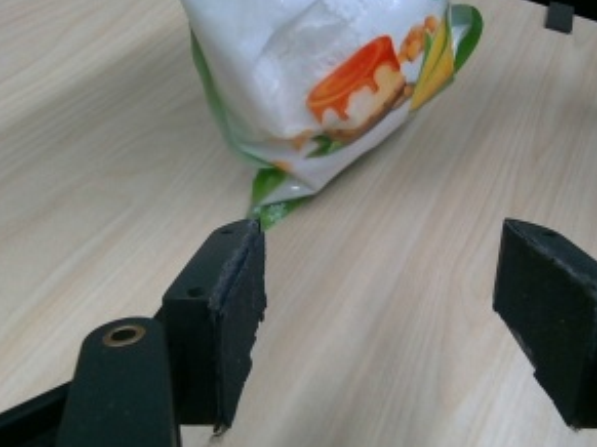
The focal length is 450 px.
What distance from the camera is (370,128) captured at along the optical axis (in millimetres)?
186

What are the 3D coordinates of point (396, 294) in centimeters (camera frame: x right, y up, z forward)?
(4.2, -3.0, 18.6)

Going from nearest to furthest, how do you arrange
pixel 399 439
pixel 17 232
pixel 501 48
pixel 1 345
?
pixel 399 439
pixel 1 345
pixel 17 232
pixel 501 48

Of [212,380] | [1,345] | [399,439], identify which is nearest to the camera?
[212,380]

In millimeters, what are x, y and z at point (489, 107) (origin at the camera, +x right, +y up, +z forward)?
(119, 72, 266)

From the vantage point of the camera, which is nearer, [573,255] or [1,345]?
[573,255]

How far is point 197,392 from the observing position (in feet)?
0.244

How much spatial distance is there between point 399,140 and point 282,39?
0.110 meters

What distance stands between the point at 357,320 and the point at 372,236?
4.3cm

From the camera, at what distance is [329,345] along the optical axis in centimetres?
17.3

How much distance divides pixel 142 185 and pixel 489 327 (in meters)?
0.171

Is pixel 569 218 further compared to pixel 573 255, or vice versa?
pixel 569 218

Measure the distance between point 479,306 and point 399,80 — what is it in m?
0.100

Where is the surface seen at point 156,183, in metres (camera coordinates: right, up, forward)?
(-0.068, 0.019, 0.223)

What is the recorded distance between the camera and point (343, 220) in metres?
0.211

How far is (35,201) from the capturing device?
21.6 cm

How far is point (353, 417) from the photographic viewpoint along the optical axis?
156 mm

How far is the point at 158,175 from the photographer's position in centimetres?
22.7

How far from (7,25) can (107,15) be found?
6.1 cm

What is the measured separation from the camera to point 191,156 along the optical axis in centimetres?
23.6

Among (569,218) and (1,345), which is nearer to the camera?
(1,345)

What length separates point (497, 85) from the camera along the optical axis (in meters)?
0.282

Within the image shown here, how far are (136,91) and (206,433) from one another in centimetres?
19.7
